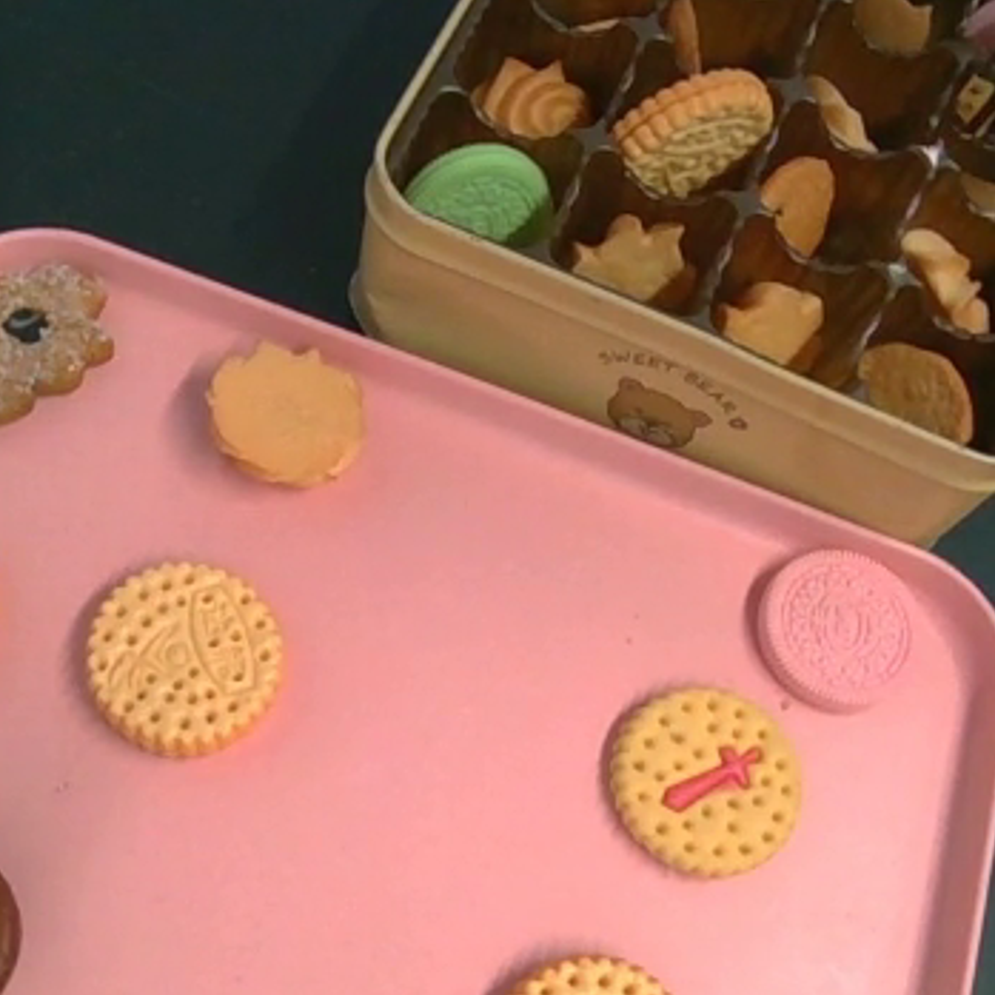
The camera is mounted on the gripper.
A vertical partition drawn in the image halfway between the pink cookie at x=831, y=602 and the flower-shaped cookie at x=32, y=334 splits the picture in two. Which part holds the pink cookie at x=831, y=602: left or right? right
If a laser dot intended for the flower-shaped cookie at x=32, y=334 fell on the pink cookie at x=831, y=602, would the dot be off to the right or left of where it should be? right
